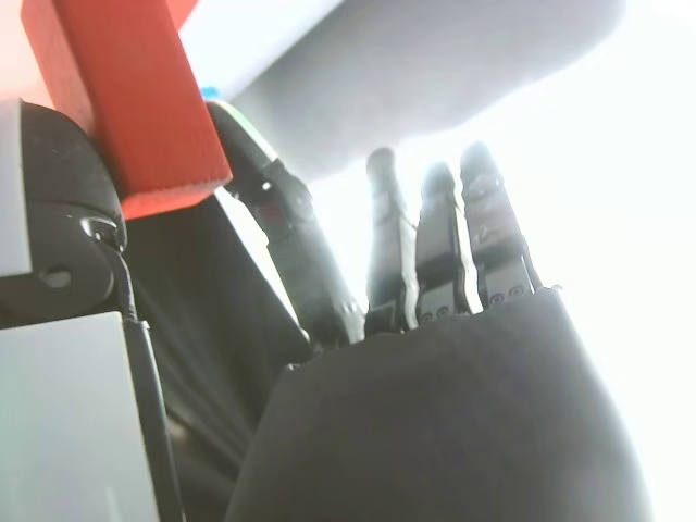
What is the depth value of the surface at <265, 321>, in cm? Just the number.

74.0

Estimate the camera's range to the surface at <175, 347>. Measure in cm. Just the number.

71.5

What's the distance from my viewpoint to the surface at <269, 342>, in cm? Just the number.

74.5

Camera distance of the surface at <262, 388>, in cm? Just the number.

75.0

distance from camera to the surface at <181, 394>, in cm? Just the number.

72.2

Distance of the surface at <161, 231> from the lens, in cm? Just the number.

70.0

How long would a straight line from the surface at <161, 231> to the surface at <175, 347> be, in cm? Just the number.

23.2

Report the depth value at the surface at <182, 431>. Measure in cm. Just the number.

72.6

